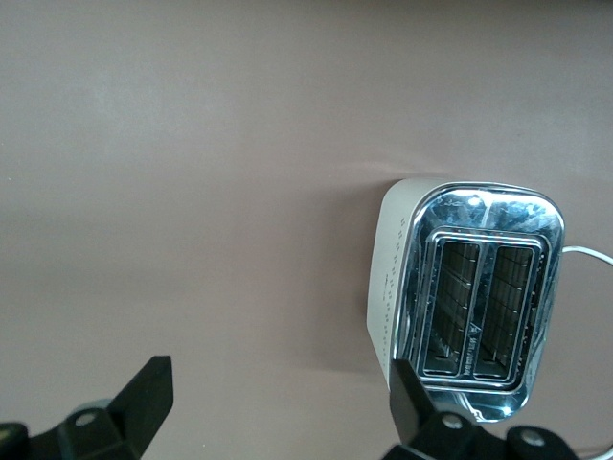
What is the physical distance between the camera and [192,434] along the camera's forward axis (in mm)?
587

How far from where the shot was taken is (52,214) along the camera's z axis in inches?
20.71

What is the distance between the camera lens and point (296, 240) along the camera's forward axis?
0.532 m

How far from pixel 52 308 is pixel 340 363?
44.2cm

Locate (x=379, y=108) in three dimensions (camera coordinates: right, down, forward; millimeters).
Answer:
(96, -167, 501)

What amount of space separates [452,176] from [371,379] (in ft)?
1.070

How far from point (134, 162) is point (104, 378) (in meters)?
0.337

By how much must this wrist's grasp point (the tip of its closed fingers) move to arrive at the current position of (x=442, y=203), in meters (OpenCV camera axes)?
(0.133, -0.086, 0.177)

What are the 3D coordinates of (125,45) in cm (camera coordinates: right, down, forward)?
(-24.3, -24.7, 48.7)

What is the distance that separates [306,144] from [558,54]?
0.357m

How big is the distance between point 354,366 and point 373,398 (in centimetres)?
6.2

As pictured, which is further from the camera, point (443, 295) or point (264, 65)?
point (264, 65)

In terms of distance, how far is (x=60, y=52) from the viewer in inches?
19.25

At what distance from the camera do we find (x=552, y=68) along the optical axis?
49.2 centimetres

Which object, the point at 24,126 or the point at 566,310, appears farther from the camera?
the point at 566,310

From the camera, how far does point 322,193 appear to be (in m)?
0.521

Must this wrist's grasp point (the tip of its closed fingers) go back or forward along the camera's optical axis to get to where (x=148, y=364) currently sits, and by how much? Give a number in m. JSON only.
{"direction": "back", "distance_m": 0.024}

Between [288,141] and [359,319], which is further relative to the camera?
[359,319]

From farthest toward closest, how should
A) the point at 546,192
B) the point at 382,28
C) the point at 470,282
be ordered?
the point at 546,192 > the point at 382,28 > the point at 470,282

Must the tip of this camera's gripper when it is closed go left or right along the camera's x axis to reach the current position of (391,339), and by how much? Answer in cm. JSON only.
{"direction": "right", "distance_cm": 9.4}

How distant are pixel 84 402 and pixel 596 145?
2.781ft

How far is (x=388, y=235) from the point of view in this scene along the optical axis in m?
0.433

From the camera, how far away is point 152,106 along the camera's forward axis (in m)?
0.501

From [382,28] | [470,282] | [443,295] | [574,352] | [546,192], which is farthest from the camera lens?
[574,352]

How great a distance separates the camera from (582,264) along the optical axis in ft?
1.765

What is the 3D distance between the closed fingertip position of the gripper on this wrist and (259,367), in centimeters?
43.4

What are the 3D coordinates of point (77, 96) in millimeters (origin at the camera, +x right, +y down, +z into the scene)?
(-315, -184, 498)
